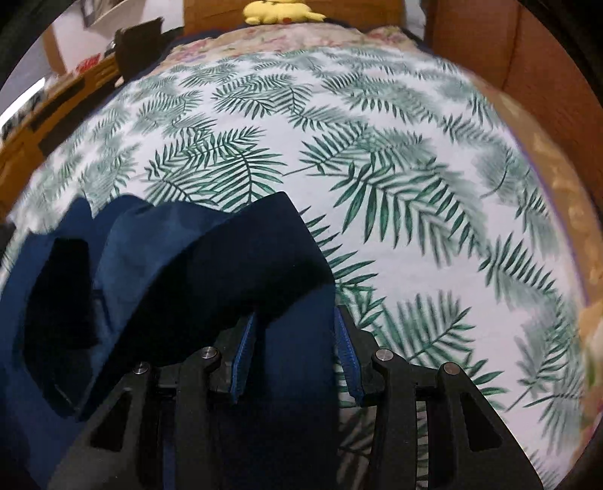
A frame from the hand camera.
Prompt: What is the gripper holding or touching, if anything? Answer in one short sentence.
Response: The gripper has a piece of dark navy blue fabric between its fingers.

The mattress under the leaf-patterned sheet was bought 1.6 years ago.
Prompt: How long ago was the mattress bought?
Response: The mattress was bought 1.6 years ago.

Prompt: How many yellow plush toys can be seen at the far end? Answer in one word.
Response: One

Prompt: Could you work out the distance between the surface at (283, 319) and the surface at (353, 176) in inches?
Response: 5.4 inches

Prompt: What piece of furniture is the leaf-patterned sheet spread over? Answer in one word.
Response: Bed

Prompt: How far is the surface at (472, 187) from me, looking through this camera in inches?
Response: 7.2 inches

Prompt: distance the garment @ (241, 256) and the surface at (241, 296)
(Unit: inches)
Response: 0.8 inches

